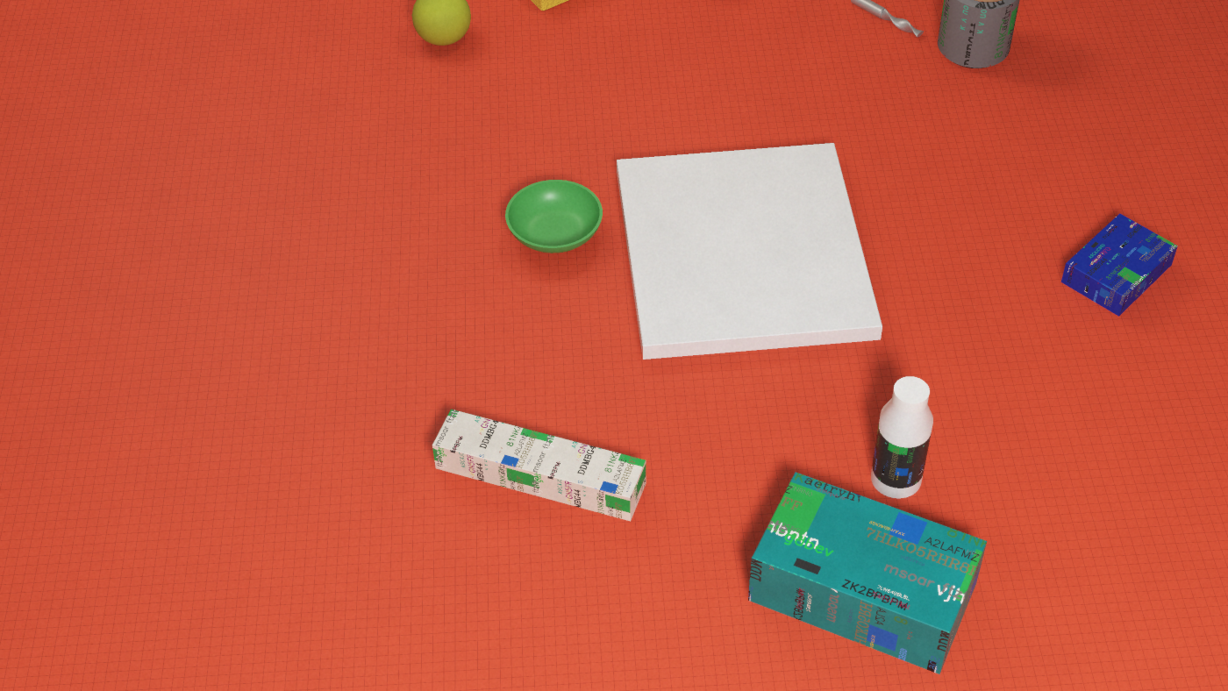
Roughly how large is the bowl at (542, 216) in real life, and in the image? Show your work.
Real span: about 9.8 cm
Opposite edges: (505, 216), (602, 216)
Span in pixels = 602 - 505 = 97 px
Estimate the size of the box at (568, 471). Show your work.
Real span: about 19.0 cm
Opposite edges: (437, 436), (642, 491)
Span in pixels = sqrt((642 - 437)^2 + (491 - 436)^2) = 212 px
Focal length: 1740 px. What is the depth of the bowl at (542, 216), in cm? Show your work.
Distance = focal length * real span / span in pixels = 1740 * 9.8 / 97 = 175.8 cm
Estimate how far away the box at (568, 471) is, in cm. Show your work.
Distance = focal length * real span / span in pixels = 1740 * 19.0 / 212 = 155.9 cm
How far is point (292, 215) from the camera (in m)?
1.792
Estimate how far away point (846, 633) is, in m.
1.444
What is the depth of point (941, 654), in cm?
140.4
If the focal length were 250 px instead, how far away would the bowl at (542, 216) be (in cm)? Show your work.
Distance = focal length * real span / span in pixels = 250 * 9.8 / 97 = 25.3 cm
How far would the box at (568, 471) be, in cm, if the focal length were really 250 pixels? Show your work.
Distance = focal length * real span / span in pixels = 250 * 19.0 / 212 = 22.4 cm
